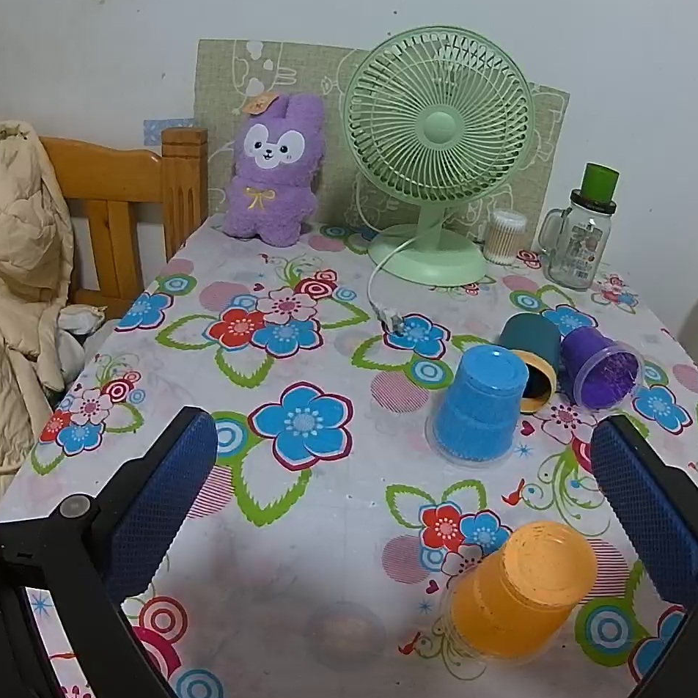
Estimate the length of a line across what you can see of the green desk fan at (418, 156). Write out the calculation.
Physical size ≈ 20.6 cm
Edges: (353, 156), (527, 156)
Size in the image = 527 - 353 = 174 px
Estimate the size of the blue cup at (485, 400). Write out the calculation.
Physical size ≈ 9.5 cm
Edges: (456, 460), (511, 351)
Size in the image = √((511 - 456)² + (460 - 351)²) = 122 px
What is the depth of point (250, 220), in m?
0.616
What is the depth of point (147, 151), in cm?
61.8
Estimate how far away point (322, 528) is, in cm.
26.7
